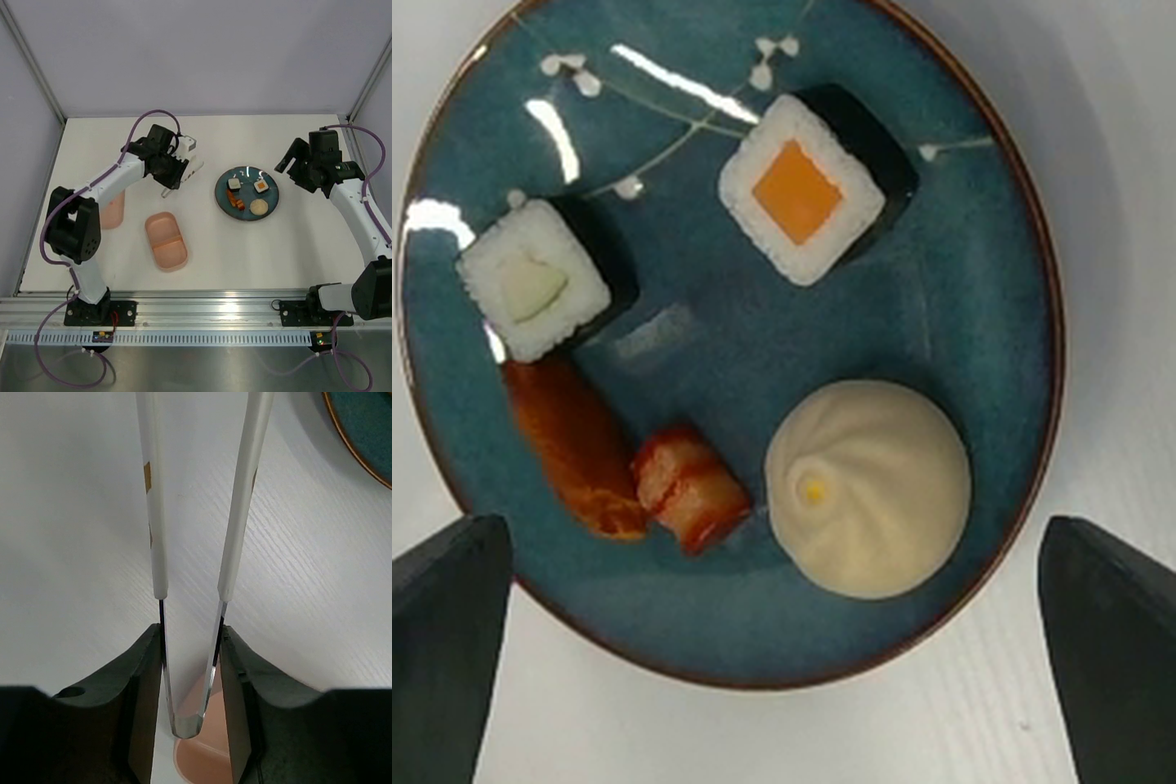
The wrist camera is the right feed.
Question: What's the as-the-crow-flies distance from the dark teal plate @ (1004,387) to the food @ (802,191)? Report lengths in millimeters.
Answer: It comes to 73 millimetres.

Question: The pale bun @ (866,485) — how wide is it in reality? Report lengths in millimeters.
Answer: Around 54 millimetres, I'd say.

